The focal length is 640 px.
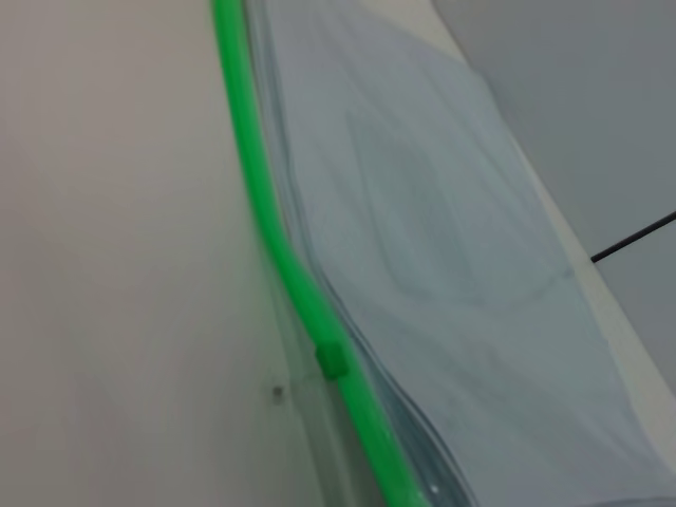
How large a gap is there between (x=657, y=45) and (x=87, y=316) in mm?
372

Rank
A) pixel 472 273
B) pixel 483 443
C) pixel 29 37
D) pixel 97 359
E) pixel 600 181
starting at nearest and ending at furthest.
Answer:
pixel 97 359 < pixel 29 37 < pixel 483 443 < pixel 472 273 < pixel 600 181

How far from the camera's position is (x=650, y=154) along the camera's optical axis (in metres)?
0.408

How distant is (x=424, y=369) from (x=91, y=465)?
0.139 meters

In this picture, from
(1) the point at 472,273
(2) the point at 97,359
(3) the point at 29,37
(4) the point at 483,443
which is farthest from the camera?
(1) the point at 472,273

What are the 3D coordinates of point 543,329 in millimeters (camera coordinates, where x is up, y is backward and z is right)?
(-40, -348, 107)

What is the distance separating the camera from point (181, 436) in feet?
0.597

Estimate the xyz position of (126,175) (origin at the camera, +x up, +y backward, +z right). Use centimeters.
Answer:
(2.7, -21.6, -7.3)

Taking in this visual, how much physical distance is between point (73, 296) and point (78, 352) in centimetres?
1.7

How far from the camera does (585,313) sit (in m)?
0.393

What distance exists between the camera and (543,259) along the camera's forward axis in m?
0.391

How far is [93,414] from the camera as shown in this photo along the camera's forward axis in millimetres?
170

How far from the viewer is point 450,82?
435 millimetres

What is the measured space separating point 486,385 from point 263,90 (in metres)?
0.166

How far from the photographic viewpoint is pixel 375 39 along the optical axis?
394 mm

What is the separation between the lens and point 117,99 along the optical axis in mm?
231

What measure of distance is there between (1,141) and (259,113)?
11.3 cm

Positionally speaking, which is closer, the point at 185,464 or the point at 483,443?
the point at 185,464

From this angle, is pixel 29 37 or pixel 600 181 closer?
pixel 29 37

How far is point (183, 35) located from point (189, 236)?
10.3 centimetres

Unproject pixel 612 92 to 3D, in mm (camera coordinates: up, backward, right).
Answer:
(106, -419, 173)

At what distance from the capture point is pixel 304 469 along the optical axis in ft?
0.666

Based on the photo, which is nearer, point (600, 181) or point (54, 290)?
point (54, 290)
